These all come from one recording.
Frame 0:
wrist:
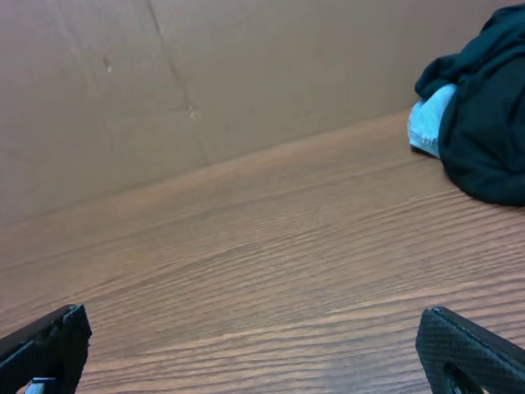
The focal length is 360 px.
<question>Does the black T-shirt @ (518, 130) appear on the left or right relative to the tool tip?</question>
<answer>Looks like right.</answer>
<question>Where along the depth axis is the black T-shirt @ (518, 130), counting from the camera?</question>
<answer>Approximately 33.4cm.</answer>
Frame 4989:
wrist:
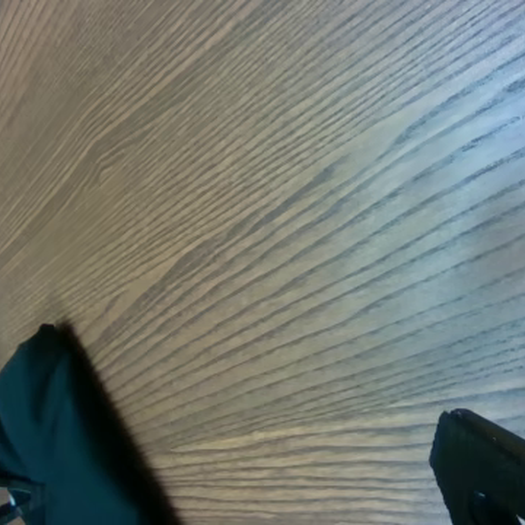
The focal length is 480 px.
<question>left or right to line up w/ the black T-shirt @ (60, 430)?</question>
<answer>Looks like left.</answer>
